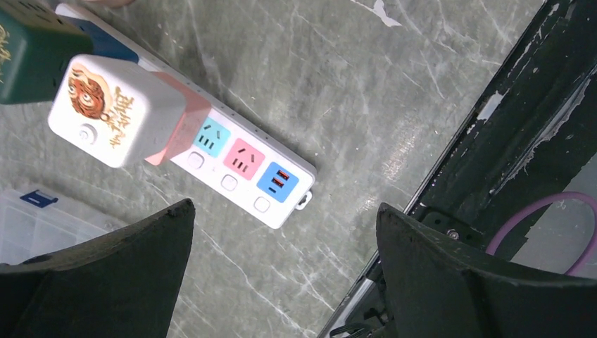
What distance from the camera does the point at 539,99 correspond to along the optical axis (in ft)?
0.953

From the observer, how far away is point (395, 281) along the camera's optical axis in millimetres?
118

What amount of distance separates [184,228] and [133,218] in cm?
30.3

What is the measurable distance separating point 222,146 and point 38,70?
0.153 meters

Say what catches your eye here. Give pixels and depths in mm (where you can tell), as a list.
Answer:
- dark green adapter (28,53): 189 mm
- white cube adapter (116,108): 187 mm
- grey marbled table (367,84): 306 mm
- power strip (242,165): 316 mm
- clear plastic box (43,219)

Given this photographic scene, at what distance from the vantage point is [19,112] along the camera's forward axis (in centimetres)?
35.9

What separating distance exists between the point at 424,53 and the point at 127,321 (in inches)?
12.16

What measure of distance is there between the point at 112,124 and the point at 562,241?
0.443 m

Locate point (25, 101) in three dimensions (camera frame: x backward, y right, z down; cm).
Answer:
(-20.9, -18.9, -4.8)

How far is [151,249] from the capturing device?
0.339ft

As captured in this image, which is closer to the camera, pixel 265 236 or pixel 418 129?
pixel 418 129

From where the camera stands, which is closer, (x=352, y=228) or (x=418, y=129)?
(x=418, y=129)

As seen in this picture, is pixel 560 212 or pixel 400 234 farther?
pixel 560 212

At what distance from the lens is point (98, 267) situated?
0.076 m

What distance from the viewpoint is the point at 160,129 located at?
21.8cm

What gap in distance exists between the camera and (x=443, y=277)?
0.079 m

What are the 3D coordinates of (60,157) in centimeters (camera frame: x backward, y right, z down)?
(-37.3, -29.4, -1.7)

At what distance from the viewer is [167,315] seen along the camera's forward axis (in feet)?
0.379
